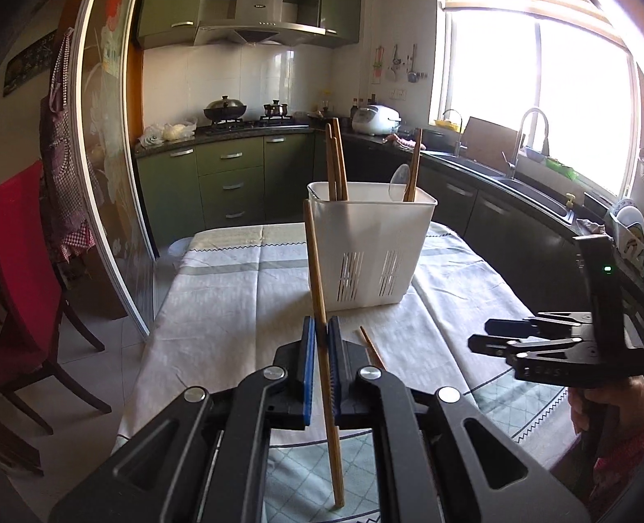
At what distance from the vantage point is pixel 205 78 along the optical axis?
146.7 cm

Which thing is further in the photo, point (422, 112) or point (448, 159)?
point (422, 112)

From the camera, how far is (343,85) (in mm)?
1897

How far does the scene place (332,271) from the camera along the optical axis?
29.1 centimetres

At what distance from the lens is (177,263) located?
4.348 feet

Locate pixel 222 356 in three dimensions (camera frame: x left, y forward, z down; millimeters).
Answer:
(114, 261, 110)

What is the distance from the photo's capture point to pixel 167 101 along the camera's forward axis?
1.408 meters

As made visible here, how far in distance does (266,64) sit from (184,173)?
122.4 centimetres

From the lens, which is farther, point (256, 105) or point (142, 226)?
point (256, 105)

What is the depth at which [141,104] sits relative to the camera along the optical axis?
1270 mm

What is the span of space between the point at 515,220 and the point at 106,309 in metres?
2.116

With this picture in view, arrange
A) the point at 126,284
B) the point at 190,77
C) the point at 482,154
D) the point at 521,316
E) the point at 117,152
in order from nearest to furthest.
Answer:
the point at 521,316 → the point at 126,284 → the point at 117,152 → the point at 482,154 → the point at 190,77

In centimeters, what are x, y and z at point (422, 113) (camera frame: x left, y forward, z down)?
(-71.6, 146.5, -104.7)

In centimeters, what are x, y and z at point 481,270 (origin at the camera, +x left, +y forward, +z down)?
(-31.8, 43.0, 1.7)

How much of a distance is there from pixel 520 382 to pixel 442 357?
128mm

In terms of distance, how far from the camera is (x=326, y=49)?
1.786 m

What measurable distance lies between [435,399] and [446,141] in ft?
5.581

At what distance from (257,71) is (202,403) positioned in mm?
2349

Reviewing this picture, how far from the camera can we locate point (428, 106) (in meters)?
1.405

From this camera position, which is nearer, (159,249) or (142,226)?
(142,226)

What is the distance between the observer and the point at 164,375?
0.226 metres

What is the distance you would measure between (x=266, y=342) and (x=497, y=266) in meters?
0.940

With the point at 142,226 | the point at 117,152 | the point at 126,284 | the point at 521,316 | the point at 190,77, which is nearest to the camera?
the point at 521,316
